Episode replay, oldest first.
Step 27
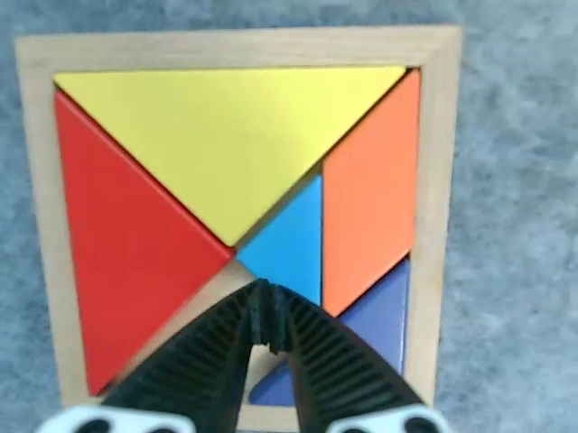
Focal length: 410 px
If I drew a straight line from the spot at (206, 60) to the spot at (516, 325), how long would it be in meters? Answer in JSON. {"estimate_m": 0.12}
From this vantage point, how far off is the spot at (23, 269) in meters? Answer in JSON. {"estimate_m": 0.13}
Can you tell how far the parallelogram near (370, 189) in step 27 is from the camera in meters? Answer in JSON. {"estimate_m": 0.11}
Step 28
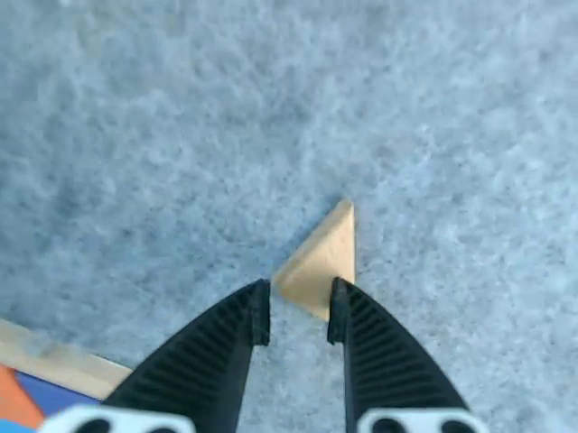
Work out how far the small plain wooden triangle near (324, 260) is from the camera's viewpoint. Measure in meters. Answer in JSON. {"estimate_m": 0.12}
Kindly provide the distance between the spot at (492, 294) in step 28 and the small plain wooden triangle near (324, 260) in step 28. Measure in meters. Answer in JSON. {"estimate_m": 0.06}
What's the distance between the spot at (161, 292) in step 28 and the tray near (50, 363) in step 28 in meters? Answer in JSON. {"estimate_m": 0.04}
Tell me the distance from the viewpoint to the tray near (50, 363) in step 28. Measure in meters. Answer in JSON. {"estimate_m": 0.13}
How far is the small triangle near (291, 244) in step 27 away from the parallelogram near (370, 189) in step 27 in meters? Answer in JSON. {"estimate_m": 0.03}
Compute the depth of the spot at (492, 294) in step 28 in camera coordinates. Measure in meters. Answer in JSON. {"estimate_m": 0.13}
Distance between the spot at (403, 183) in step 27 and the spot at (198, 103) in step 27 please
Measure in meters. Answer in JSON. {"estimate_m": 0.06}
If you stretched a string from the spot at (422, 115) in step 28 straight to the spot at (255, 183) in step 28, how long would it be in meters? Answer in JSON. {"estimate_m": 0.05}
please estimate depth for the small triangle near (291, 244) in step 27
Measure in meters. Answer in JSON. {"estimate_m": 0.12}
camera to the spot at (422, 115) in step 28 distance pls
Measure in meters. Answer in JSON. {"estimate_m": 0.11}
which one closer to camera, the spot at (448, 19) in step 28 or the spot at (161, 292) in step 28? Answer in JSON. {"estimate": "spot at (448, 19) in step 28"}
